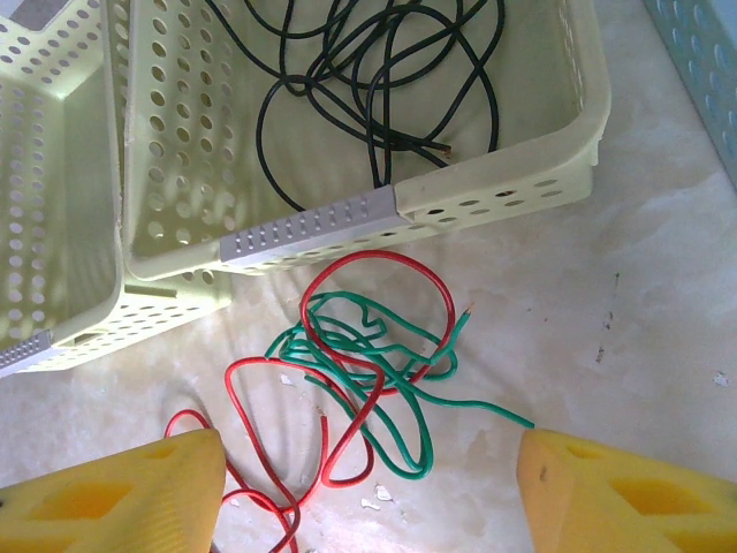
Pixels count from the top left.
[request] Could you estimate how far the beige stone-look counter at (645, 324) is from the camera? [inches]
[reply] 7 in
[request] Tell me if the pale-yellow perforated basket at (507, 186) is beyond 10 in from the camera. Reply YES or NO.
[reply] NO
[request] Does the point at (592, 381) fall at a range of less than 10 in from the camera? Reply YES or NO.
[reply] YES
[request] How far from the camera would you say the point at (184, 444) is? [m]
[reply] 0.08 m
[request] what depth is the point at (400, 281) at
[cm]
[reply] 23 cm
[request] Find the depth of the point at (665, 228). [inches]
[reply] 7 in
